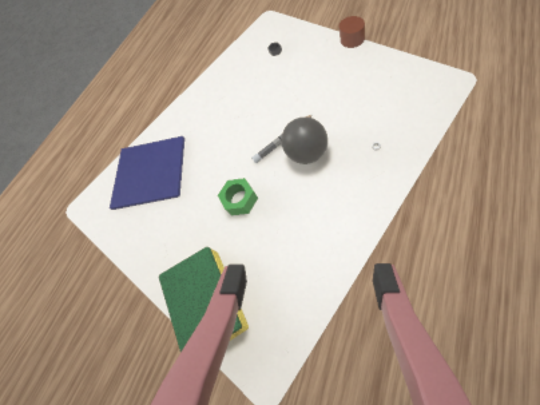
Fingertips to the ball, what's the distance? Give it in millimetres.
approximately 207 millimeters
up/down in my cam frame to face the sponge at (x=194, y=293)
down
Which way must you shift to be aligned with the nut at (x=274, y=48): left or right?
left
Still short of the cylinder after the jaws advance 230 millimeters straight ahead? Return a boolean.
true
